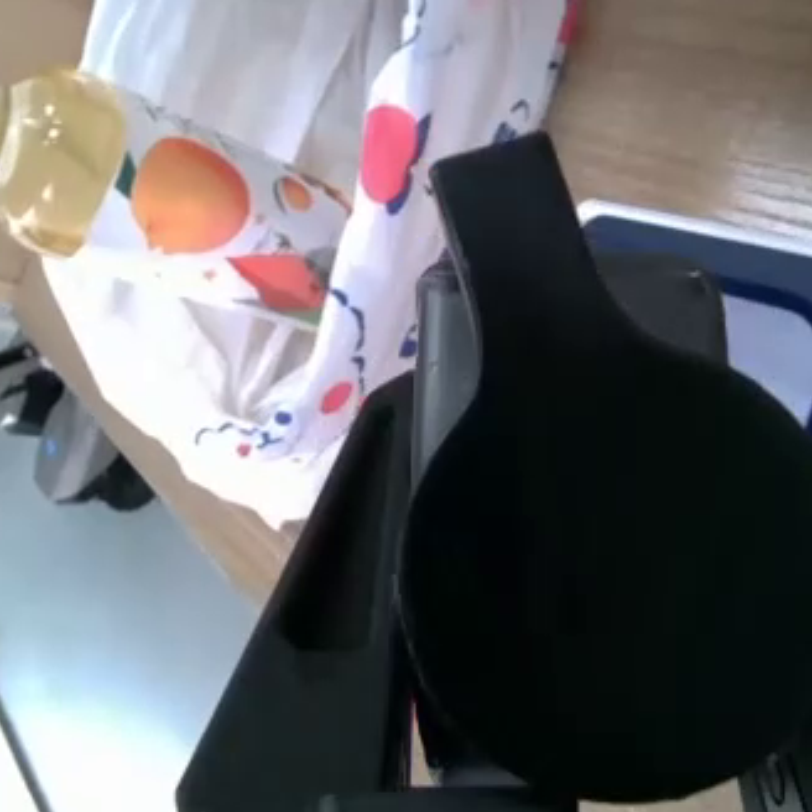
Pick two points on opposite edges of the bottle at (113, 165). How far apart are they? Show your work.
Physical size ≈ 6.1 cm
Endpoints: (84, 259), (136, 97)
Size in the image = sqrt((136 - 84)^2 + (259 - 97)^2) = 170 px
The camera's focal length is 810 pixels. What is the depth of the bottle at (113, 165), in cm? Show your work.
Distance from the camera = focal length * physical size / size in the image = 810 * 6.1 / 170 = 29.1 cm
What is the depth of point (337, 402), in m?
0.28
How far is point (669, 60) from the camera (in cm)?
28.6
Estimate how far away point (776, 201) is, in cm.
24.5
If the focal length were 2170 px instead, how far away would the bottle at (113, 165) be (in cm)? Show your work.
Distance from the camera = focal length * physical size / size in the image = 2170 * 6.1 / 170 = 77.9 cm
